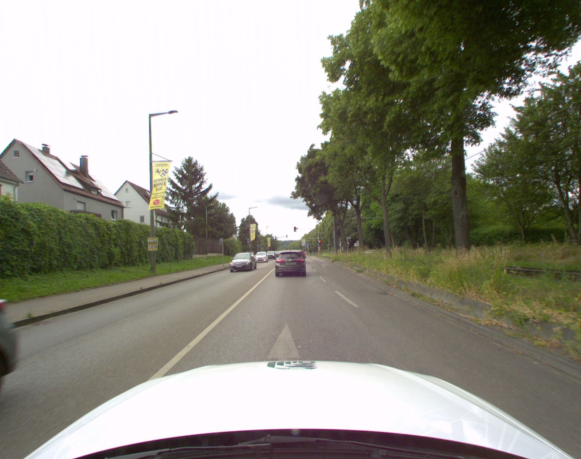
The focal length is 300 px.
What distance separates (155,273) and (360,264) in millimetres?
13964

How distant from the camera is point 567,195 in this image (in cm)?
2113

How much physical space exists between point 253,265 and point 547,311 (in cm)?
2080

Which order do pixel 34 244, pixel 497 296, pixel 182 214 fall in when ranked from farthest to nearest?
pixel 182 214
pixel 34 244
pixel 497 296

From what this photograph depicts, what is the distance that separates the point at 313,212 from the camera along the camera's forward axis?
29995 millimetres

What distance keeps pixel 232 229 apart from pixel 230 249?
7063mm

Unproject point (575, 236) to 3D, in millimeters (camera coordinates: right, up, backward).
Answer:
(19583, -551, -20788)

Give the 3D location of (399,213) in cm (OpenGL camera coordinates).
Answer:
(1555, 216, -4340)

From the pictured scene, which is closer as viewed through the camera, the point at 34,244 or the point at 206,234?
the point at 34,244

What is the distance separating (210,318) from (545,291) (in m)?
7.44

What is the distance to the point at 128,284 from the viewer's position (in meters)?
15.1

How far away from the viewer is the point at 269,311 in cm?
736

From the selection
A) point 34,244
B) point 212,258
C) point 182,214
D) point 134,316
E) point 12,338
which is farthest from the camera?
point 182,214

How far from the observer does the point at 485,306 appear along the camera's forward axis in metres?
5.91

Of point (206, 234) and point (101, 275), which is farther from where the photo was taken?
point (206, 234)

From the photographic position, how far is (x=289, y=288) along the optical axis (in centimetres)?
1135

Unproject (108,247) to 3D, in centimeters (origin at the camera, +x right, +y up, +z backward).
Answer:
(-1094, -107, -1766)

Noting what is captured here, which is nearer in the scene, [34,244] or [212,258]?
[34,244]

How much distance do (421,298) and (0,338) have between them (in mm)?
8428

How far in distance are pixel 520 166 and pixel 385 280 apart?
63.2 feet

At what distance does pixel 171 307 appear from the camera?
8608 millimetres

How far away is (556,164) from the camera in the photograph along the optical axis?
21.6 metres

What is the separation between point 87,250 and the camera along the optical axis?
16133mm
